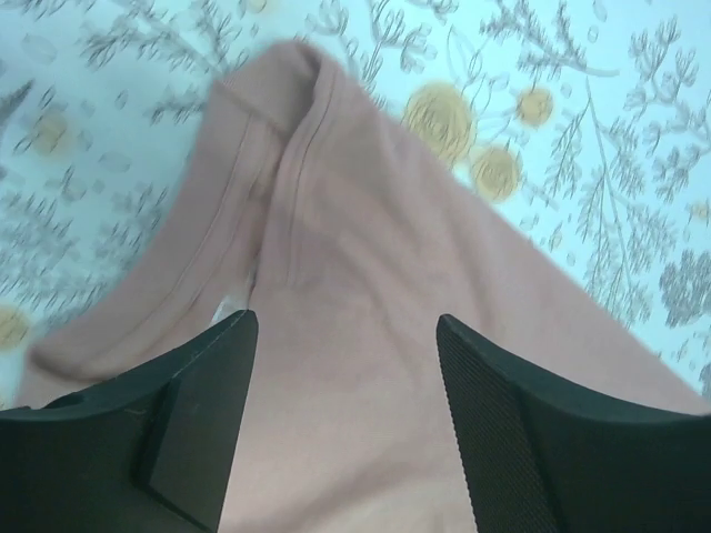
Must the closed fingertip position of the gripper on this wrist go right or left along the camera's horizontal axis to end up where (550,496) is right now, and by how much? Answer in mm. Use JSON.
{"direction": "right", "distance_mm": 33}

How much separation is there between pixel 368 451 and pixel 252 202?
147 mm

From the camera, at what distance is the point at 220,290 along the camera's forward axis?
196mm

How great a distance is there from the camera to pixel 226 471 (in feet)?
0.386

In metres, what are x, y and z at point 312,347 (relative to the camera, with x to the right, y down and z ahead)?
(-0.017, 0.038, 0.215)

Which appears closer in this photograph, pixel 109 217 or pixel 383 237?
pixel 109 217

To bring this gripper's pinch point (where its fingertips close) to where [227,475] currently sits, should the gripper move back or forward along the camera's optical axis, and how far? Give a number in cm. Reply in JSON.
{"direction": "back", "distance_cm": 3.0}

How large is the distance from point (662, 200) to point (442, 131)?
6.11 inches

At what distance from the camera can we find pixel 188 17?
0.169m

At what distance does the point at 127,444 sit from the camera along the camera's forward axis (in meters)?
0.065

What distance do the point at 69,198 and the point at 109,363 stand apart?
0.071 m

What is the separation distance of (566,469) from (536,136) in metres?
0.202

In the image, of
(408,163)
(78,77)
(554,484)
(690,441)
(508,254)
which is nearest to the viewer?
(690,441)

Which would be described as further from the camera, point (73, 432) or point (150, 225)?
point (150, 225)

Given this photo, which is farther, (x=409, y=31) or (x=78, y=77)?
(x=409, y=31)

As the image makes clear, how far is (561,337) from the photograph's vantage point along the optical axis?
25.9cm

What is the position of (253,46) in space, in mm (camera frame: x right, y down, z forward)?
(-38, -92, 177)

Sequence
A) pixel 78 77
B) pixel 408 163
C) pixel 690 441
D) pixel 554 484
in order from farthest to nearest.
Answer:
pixel 408 163, pixel 78 77, pixel 554 484, pixel 690 441

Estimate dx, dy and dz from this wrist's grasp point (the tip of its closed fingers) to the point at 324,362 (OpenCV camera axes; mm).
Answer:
(-10, 28, 70)

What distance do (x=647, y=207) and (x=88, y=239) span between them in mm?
297

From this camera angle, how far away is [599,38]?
222 millimetres

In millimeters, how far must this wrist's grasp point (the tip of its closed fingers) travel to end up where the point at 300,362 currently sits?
75

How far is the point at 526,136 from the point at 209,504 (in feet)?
0.702

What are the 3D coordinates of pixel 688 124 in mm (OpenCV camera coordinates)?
(200, -85, 252)

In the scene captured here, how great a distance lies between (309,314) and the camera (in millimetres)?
211

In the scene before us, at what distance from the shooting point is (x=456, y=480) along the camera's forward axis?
0.856 ft

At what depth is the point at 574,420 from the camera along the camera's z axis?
0.198ft
